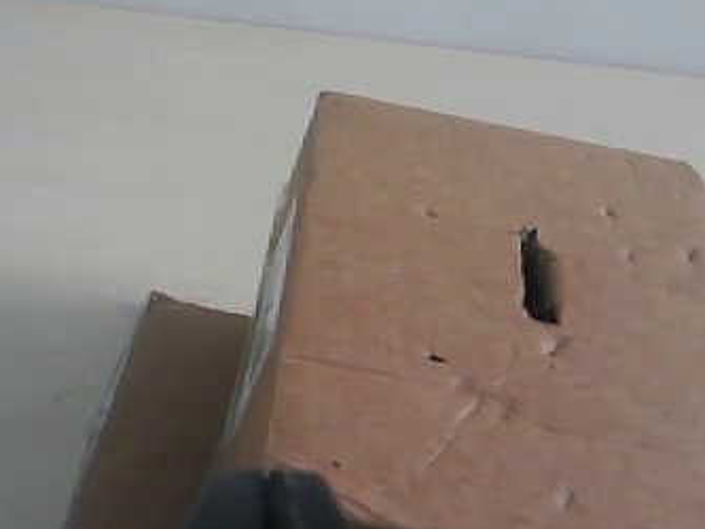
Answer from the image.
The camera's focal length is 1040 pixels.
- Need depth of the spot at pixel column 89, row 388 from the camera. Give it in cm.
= 36.9
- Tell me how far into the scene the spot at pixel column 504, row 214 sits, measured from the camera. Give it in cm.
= 31.3
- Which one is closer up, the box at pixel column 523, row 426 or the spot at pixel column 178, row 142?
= box at pixel column 523, row 426
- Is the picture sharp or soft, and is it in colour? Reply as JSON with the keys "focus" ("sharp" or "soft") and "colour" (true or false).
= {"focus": "soft", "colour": true}
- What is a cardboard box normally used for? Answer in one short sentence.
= It is normally used for packing, storing or shipping things.
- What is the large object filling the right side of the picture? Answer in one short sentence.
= It is a brown cardboard box with a dark slot cut in it.
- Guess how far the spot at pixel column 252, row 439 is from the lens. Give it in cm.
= 22.4
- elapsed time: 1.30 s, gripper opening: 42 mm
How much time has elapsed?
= 1.30 s
